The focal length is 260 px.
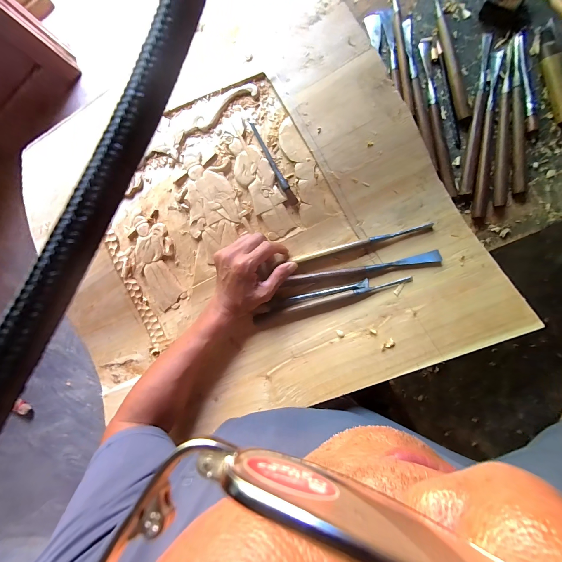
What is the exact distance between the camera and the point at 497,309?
352 mm

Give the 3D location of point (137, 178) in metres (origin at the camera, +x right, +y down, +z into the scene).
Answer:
(-0.250, -0.179, 0.450)

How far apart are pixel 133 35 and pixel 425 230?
185.3 centimetres

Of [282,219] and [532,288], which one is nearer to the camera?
[282,219]

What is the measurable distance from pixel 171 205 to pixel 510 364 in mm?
1077

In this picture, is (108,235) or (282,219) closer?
(282,219)

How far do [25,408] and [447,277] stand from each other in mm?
1825

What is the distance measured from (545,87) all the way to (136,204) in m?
0.68

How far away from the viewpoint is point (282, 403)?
41.5cm

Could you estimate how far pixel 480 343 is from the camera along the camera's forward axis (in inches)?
14.02

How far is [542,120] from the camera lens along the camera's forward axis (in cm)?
38.8

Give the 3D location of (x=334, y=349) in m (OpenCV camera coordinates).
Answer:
(0.085, 0.108, 0.407)

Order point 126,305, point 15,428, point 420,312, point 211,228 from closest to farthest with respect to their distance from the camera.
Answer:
point 420,312 < point 211,228 < point 126,305 < point 15,428

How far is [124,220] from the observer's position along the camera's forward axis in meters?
0.47

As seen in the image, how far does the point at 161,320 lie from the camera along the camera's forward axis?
494 mm

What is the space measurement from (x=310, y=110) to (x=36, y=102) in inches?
57.34

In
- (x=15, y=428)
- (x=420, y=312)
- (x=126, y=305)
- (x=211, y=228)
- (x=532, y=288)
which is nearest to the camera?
(x=420, y=312)

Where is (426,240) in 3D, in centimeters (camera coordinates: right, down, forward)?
(22.2, -6.1, 39.4)

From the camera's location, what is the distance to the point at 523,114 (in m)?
0.39

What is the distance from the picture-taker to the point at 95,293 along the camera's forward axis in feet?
1.62

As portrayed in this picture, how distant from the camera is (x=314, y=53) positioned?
38.2 cm

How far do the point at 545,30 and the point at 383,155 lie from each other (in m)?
0.31

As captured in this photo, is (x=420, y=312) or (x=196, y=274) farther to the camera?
(x=196, y=274)
